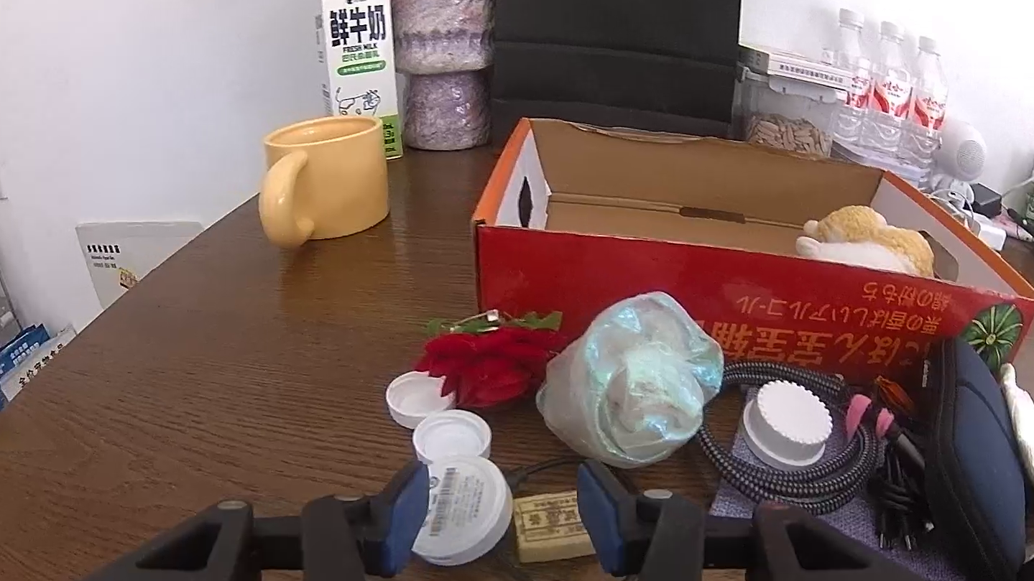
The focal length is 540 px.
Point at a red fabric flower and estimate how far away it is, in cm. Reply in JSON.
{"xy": [489, 360], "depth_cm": 20.7}
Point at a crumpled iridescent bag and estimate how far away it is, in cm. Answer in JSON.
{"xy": [633, 388], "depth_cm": 17.2}
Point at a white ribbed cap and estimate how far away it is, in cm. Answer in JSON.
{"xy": [791, 424], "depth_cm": 19.5}
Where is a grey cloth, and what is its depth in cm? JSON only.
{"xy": [859, 510], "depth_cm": 17.5}
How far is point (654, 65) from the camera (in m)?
0.484
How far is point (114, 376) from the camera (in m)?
0.248
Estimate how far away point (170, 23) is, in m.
0.630
